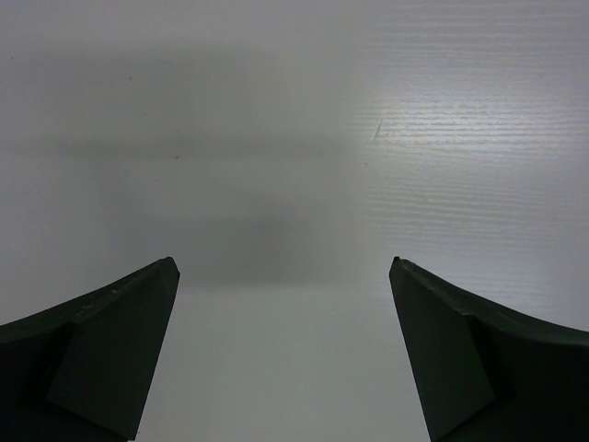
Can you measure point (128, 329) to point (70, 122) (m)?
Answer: ~0.175 m
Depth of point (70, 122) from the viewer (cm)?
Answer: Its depth is about 22.2 cm.
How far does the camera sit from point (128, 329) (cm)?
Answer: 10.6 cm, roughly.
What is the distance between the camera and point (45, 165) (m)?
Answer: Its depth is about 0.230 m.
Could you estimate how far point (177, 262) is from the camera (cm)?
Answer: Approximately 24.5 cm.
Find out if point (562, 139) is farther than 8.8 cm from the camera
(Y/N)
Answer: Y
